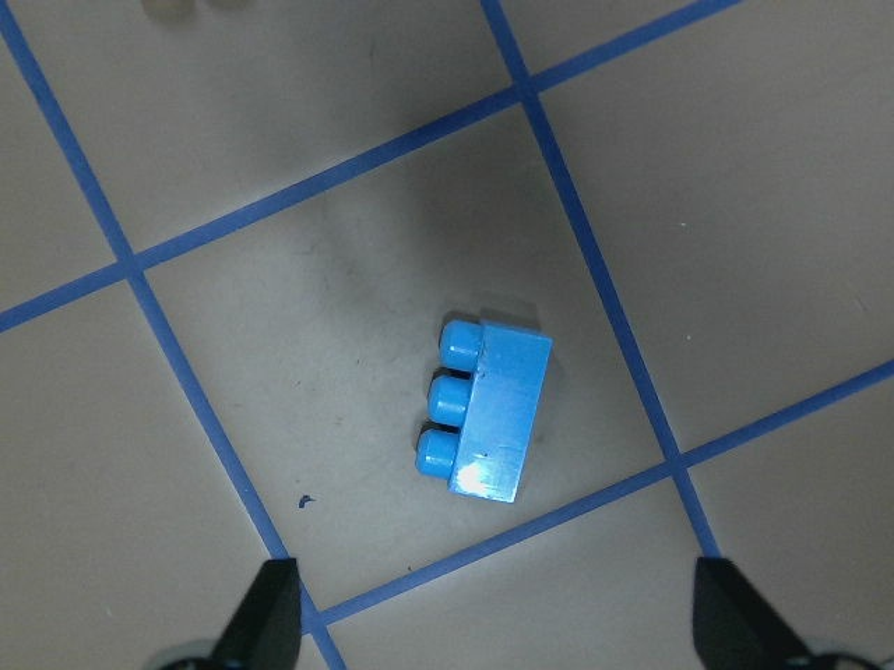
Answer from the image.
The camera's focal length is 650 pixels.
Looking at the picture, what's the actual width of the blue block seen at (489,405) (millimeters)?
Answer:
57
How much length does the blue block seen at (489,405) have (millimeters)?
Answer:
94
